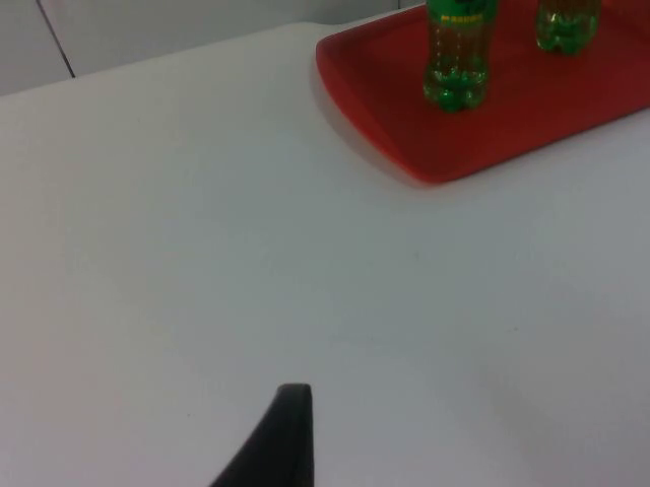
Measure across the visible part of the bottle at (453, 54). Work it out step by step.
Actual span: about 5.4 cm
Opposite edges: (429, 54), (488, 56)
Apparent span = sqrt((488 - 429)^2 + (56 - 54)^2) = 59 px
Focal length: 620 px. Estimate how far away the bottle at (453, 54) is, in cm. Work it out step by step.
Distance = focal length * actual span / apparent span = 620 * 5.4 / 59 = 56.7 cm
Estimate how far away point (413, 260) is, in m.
0.505
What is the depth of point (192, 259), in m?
0.525
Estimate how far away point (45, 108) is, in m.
0.682
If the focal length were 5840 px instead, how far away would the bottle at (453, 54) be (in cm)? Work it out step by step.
Distance = focal length * actual span / apparent span = 5840 * 5.4 / 59 = 534.5 cm
